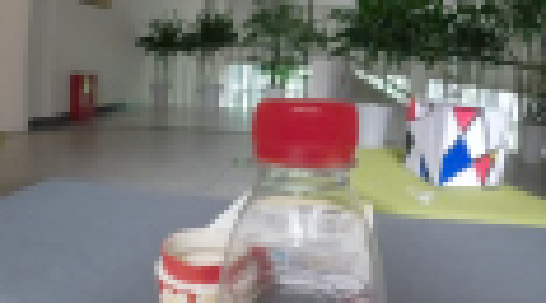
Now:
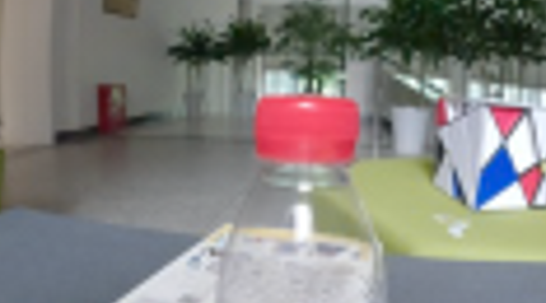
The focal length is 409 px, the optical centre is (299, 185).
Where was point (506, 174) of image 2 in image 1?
[463, 160]
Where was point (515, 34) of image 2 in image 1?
[477, 39]
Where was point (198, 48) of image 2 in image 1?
[166, 40]
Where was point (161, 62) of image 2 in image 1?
[130, 53]
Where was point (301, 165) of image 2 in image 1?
moved
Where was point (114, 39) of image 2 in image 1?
[87, 28]
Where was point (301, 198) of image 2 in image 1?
moved
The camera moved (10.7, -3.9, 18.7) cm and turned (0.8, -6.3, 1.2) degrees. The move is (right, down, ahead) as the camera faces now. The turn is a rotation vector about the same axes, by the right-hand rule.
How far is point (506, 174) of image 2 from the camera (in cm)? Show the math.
In image 1: (463, 160)
Lens distortion: too large to triangulate
Estimated depth ≈ 73.3 cm
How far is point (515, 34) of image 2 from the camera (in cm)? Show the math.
In image 1: (477, 39)
Lens distortion: too large to triangulate
Estimated depth ≈ 322.5 cm
